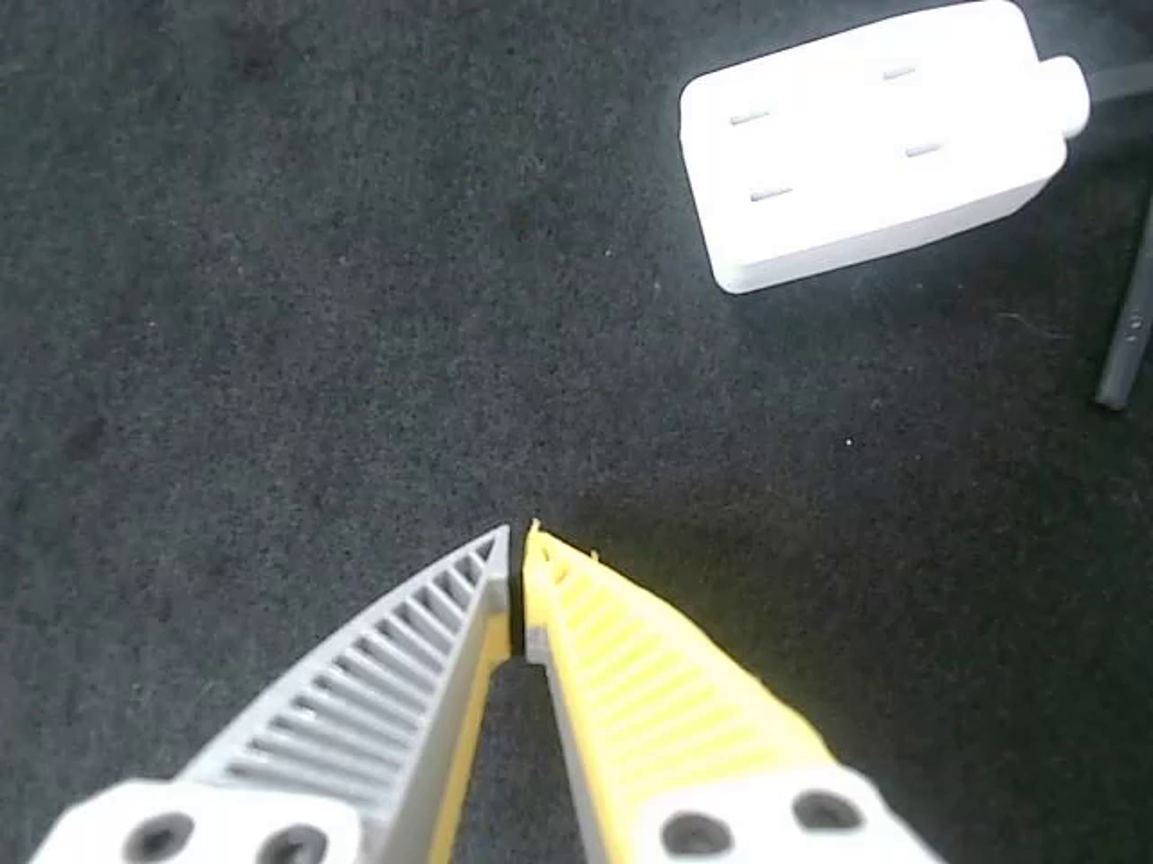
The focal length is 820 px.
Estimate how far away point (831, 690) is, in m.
0.130
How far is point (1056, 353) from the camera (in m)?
0.131
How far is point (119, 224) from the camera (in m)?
0.146
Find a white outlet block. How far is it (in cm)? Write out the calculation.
Location: (890, 135)
Opposite edges: (694, 194), (1083, 80)
Span in the image = sqrt((1083 - 694)**2 + (194 - 80)**2) = 405 px
Actual span ~ 5.7 cm
Depth = focal length * actual span / span in the image = 820 * 5.7 / 405 = 11.5 cm
